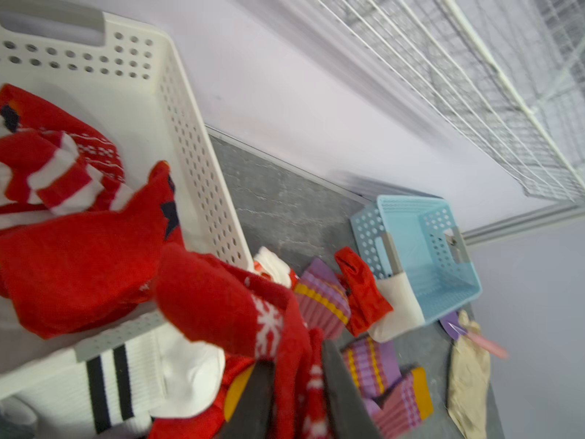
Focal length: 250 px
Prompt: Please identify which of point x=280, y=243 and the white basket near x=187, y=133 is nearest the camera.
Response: the white basket near x=187, y=133

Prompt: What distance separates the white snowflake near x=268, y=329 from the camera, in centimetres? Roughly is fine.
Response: 8 centimetres

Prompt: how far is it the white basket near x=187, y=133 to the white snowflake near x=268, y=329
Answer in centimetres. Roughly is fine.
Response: 28 centimetres

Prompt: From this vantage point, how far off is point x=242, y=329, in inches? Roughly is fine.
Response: 3 inches

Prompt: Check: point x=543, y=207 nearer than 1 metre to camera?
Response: yes

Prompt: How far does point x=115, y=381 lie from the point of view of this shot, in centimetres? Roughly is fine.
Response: 22 centimetres

